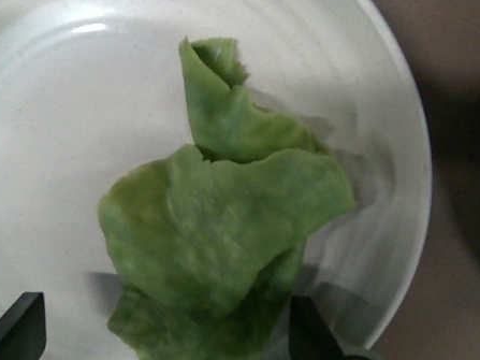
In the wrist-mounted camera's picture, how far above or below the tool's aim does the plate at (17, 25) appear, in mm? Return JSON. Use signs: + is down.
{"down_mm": -108}

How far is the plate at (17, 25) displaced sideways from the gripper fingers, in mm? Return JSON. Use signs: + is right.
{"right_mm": -48}

